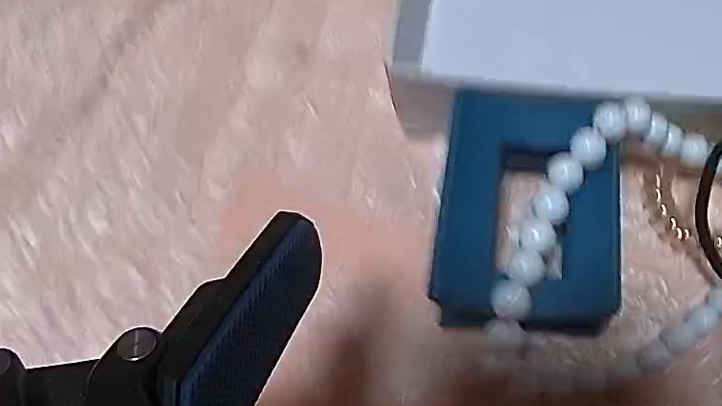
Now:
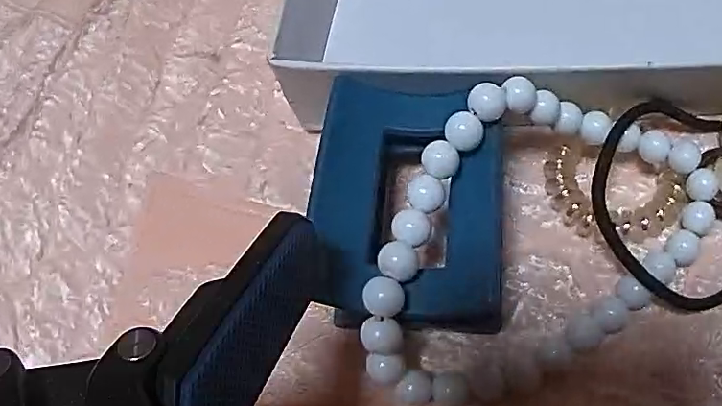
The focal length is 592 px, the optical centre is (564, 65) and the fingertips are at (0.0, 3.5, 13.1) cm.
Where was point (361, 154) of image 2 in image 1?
[484, 163]
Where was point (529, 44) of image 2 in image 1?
[608, 63]
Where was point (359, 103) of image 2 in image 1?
[479, 115]
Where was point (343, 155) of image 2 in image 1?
[468, 164]
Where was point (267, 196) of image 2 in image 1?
[369, 197]
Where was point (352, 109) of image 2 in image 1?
[474, 121]
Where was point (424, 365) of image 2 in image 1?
[534, 366]
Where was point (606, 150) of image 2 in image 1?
[707, 173]
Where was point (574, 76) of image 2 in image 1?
[668, 100]
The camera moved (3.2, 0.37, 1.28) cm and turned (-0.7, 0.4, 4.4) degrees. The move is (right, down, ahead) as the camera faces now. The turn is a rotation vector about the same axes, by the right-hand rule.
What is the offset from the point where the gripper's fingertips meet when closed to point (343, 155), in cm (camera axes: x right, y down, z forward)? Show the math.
In image 1: (468, 164)
Lens distortion: too large to triangulate
Depth by eye ~ 14.3 cm
Right of the camera ~ -5.6 cm
Down from the camera ~ 2.3 cm
Offset = (right, down, depth) - fingertips = (-5.6, 2.3, 14.3) - (0.0, 3.5, 13.1) = (-5.6, -1.2, 1.2) cm
Between the fingers? no
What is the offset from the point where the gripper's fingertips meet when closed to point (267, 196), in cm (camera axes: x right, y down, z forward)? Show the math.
In image 1: (369, 197)
Lens distortion: too large to triangulate
Depth by eye ~ 16.5 cm
Right of the camera ~ -9.3 cm
Down from the camera ~ 4.1 cm
Offset = (right, down, depth) - fingertips = (-9.3, 4.1, 16.5) - (0.0, 3.5, 13.1) = (-9.3, 0.6, 3.4) cm
Between the fingers? no
